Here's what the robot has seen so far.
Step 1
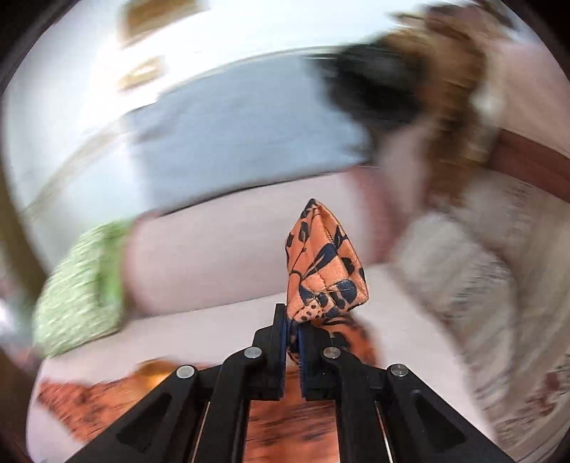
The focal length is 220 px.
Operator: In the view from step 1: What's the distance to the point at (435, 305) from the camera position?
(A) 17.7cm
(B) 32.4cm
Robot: (B) 32.4cm
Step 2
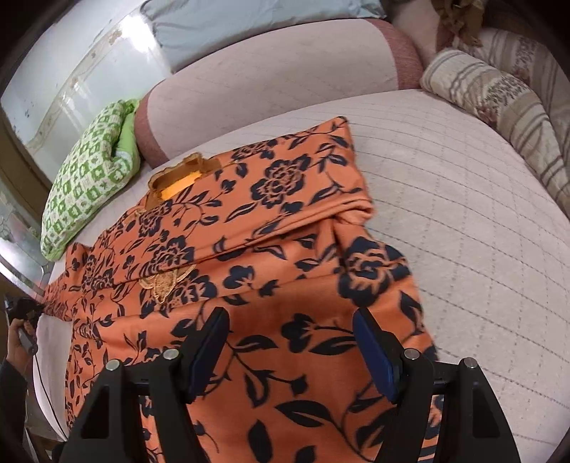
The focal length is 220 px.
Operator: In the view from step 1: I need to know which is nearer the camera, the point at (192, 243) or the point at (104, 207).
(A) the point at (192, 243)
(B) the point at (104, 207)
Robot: (A) the point at (192, 243)
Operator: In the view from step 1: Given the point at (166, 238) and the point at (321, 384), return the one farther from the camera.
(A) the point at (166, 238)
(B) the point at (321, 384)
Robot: (A) the point at (166, 238)
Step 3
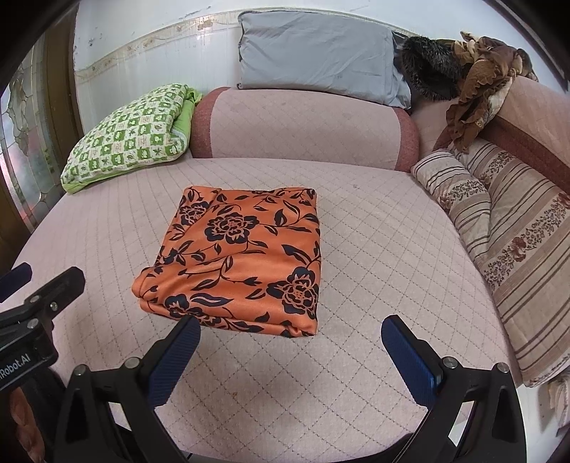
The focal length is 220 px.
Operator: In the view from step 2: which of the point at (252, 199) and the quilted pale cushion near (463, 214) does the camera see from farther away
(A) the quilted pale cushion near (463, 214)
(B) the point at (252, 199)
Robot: (B) the point at (252, 199)
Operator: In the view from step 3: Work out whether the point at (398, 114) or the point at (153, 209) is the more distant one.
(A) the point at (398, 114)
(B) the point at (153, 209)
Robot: (A) the point at (398, 114)
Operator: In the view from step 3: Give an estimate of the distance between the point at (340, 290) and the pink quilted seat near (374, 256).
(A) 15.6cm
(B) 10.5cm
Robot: (B) 10.5cm
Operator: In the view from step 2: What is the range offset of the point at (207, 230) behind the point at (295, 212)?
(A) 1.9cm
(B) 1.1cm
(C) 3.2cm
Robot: (C) 3.2cm
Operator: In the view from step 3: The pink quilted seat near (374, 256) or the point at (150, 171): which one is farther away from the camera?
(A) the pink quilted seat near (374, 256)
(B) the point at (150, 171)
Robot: (B) the point at (150, 171)
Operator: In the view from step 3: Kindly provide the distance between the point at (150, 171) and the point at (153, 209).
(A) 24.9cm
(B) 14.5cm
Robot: (A) 24.9cm
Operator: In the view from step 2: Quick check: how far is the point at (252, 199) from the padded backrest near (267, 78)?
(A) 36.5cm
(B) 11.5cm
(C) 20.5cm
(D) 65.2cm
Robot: (A) 36.5cm
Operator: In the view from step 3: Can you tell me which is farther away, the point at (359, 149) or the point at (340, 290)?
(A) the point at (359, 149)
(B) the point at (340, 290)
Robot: (A) the point at (359, 149)
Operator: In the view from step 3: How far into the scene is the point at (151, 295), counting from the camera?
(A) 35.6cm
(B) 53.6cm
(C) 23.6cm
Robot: (C) 23.6cm
